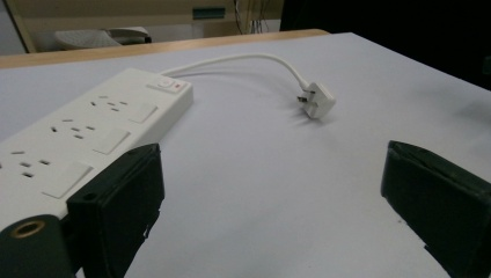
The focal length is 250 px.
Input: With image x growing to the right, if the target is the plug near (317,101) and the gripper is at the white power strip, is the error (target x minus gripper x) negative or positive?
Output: positive
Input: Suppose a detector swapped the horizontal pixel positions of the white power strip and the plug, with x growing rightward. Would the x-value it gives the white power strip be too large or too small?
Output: too large
